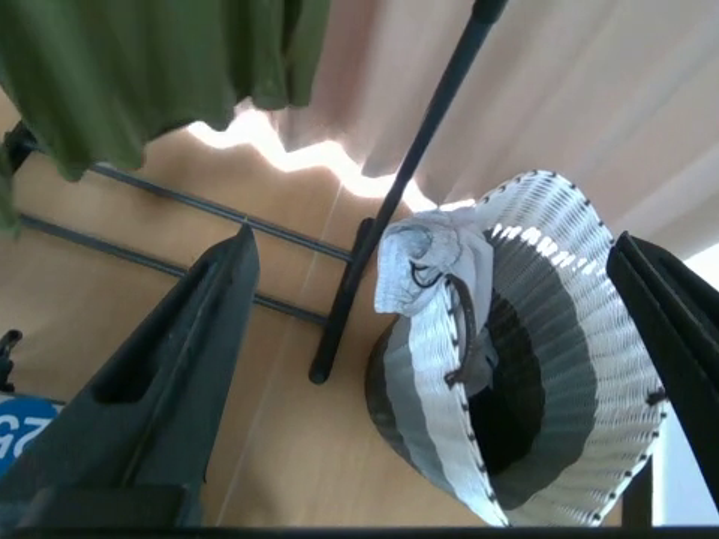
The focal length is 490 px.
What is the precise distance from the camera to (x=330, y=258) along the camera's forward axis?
1.07 m

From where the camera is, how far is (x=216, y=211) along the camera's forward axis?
1050 mm

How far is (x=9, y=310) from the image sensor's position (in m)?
0.91

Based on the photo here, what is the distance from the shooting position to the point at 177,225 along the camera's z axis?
1.03m

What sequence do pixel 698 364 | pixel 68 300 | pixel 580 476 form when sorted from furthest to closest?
pixel 68 300 → pixel 580 476 → pixel 698 364

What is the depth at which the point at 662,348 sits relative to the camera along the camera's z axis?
13.6cm

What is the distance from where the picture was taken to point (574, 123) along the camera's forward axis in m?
0.92

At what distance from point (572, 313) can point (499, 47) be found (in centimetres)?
47.3

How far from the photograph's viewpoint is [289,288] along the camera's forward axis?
1.04 meters

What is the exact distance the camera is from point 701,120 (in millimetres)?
846

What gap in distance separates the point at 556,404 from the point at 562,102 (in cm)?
57.0

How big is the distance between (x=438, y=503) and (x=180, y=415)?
96.2 cm

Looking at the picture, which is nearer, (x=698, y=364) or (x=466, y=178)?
(x=698, y=364)

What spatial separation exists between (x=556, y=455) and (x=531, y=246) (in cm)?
36.1

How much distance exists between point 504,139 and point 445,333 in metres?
0.56

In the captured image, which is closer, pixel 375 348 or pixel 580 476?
pixel 580 476

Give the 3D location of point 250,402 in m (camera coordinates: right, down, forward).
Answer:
(-0.207, 0.255, 0.950)

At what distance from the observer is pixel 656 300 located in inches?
5.48

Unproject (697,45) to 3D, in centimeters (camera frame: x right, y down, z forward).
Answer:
(53.6, -35.7, 71.5)

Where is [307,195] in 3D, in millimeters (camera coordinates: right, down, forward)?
(-114, -168, 1106)

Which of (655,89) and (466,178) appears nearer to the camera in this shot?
(655,89)

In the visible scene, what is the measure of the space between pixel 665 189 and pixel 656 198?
0.04 metres

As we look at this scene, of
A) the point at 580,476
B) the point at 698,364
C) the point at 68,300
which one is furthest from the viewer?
the point at 68,300
